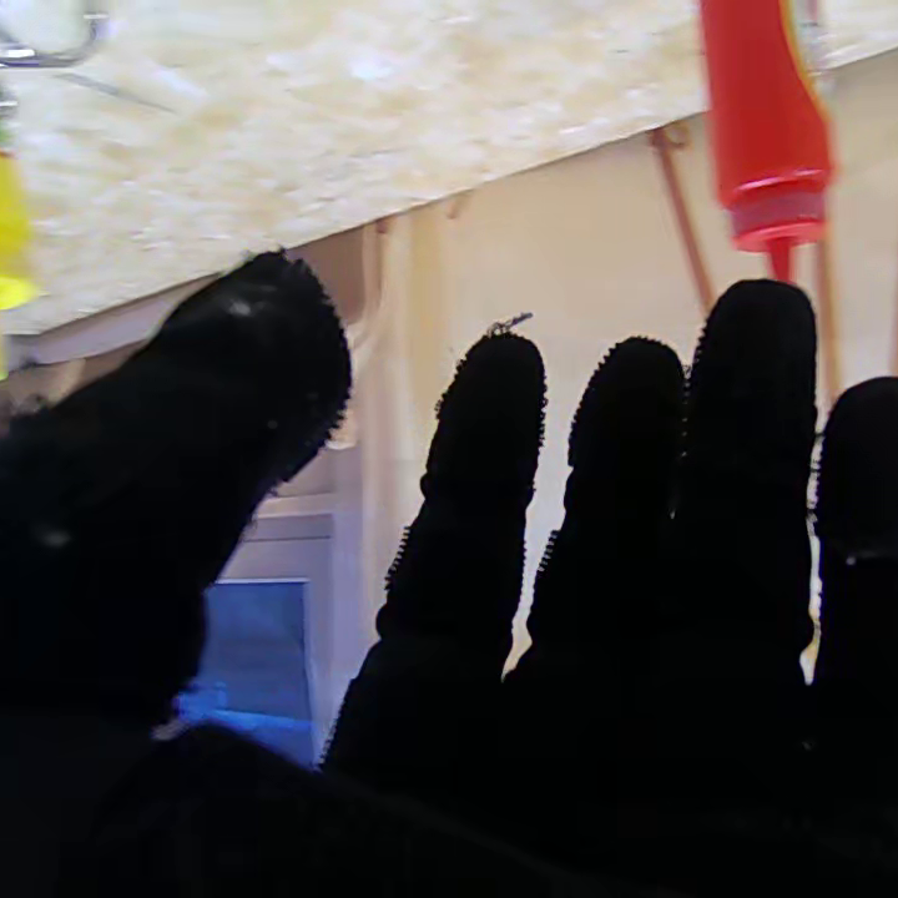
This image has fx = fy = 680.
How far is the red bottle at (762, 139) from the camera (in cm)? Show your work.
Actual span ≈ 4.4 cm
Edges: (712, 144), (830, 133)
Apparent span = √((830 − 712)² + (144 − 133)²) = 119 px
Depth = focal length × actual span ÷ apparent span = 680 × 4.4 ÷ 119 = 25.1 cm
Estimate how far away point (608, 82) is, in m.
0.398
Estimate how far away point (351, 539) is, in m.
0.607
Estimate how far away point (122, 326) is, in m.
0.742
